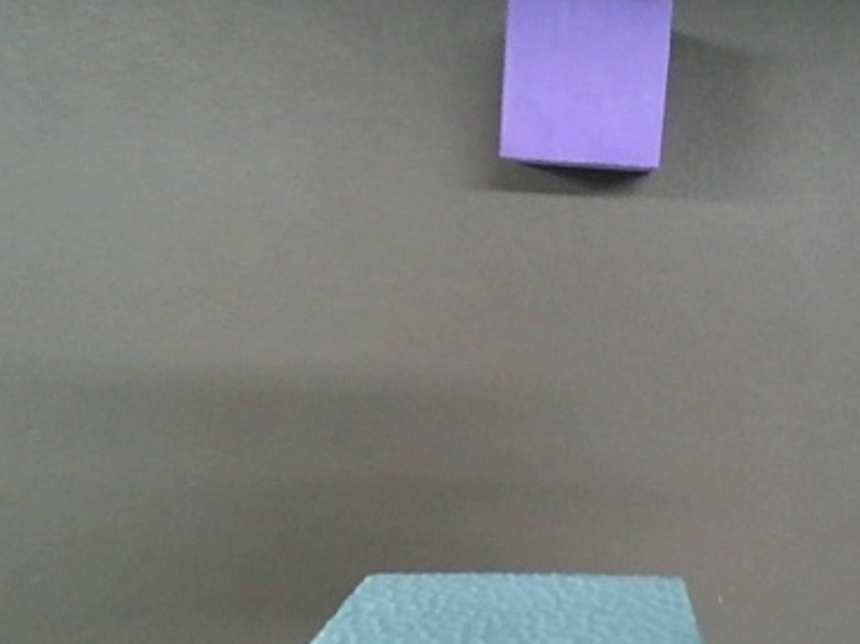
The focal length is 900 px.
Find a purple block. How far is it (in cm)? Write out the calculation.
Pixel: (587, 52)
Edges: (503, 75), (665, 85)
Apparent span = sqrt((665 - 503)^2 + (85 - 75)^2) = 162 px
Real span ≈ 6.0 cm
Distance = focal length * real span / apparent span = 900 * 6.0 / 162 = 33.3 cm
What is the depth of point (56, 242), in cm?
42.0
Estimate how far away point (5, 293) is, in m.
0.428
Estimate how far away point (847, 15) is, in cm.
37.4
